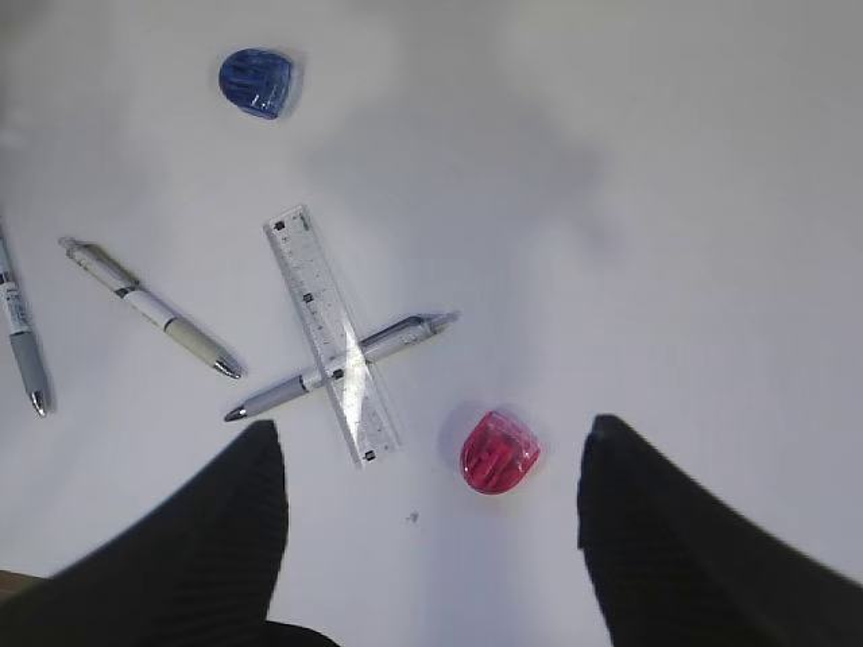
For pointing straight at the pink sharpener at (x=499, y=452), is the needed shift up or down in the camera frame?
down

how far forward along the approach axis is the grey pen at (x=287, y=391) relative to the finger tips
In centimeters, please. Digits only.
23.6

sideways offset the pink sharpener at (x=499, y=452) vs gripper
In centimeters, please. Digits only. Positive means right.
4.3

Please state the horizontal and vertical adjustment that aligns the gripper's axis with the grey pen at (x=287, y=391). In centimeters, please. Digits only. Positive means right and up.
(-7.9, -13.9)

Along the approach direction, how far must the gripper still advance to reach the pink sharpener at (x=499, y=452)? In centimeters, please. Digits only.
19.5

